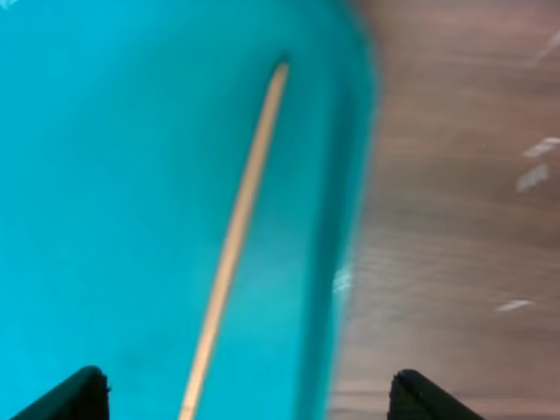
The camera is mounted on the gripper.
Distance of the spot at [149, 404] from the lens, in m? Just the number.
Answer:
0.24
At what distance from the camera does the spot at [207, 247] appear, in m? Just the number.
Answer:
0.20
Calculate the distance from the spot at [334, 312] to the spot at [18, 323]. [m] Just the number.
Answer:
0.16
